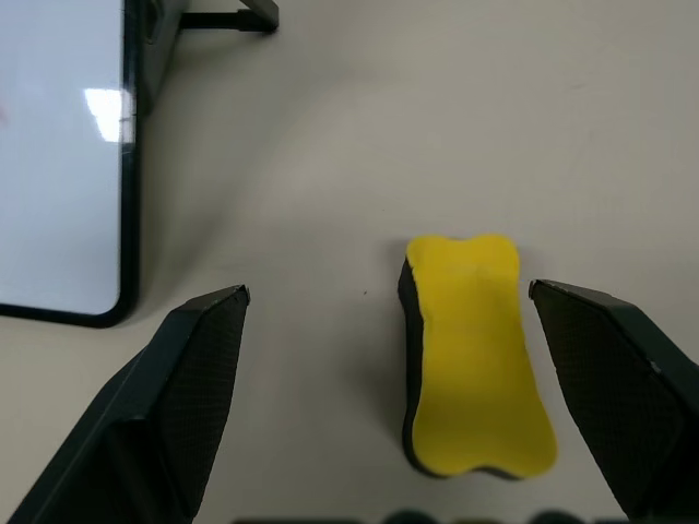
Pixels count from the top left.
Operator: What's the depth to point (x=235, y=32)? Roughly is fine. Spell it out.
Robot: seventeen centimetres
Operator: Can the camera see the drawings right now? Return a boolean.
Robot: false
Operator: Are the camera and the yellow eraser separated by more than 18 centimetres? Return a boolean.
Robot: false
